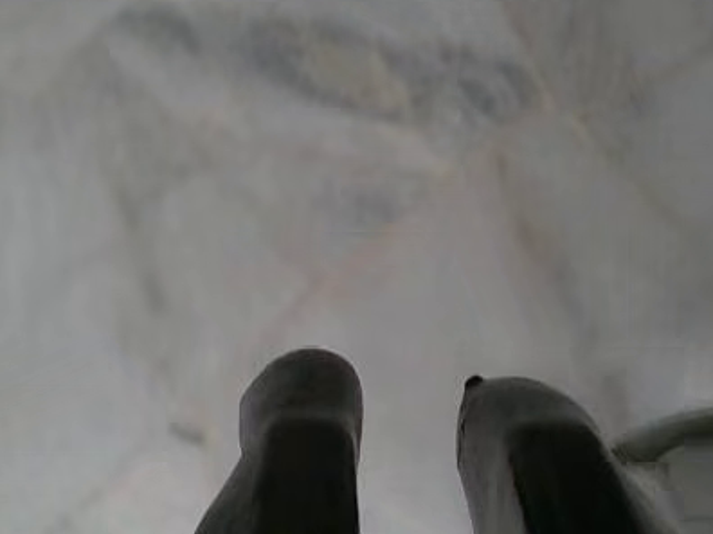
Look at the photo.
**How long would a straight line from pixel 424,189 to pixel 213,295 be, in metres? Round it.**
0.21 m or so.

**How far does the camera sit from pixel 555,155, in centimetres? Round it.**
About 65 cm.

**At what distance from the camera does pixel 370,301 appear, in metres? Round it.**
Maybe 0.65 m.

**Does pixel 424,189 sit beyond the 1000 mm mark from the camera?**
no

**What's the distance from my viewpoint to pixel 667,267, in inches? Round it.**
About 25 in.

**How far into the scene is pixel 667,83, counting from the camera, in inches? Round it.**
26 in from the camera.

